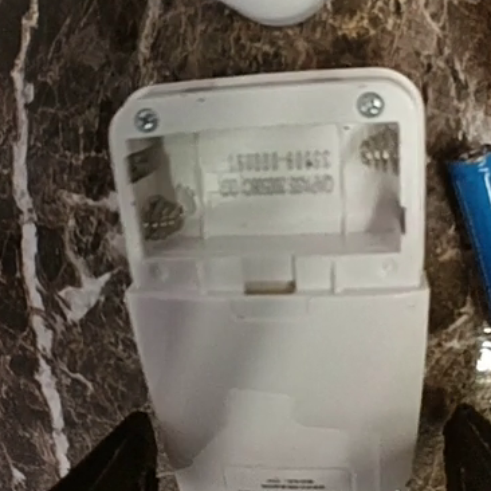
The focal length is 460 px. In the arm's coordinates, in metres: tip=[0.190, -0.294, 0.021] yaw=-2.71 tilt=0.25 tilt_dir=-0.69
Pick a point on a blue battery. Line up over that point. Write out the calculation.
Blue battery: at (478, 175)
Going straight down, the gripper lands at: (302, 434)
Gap right in the image ≈ 0.031 m
Gap up in the image ≈ 0.058 m
Image right, in the arm's axes = (cos(yaw), sin(yaw)) = (cos(-2.71), sin(-2.71)) = (-0.908, -0.418)
Image up, in the arm's axes = (-sin(yaw), cos(yaw)) = (0.418, -0.908)
Move = gap right * image right + gap up * image up = 0.031 * (-0.908, -0.418) + 0.058 * (0.418, -0.908) = (-0.004, -0.066) m
New position = tip + move = (0.190, -0.294) + (-0.004, -0.066) = (0.186, -0.360) m
Distance to move = sqrt((-0.004)^2 + (-0.066)^2) = 0.066 m
Lined up before the move (within 0.02 m)? 0.066 >= 0.02, so no
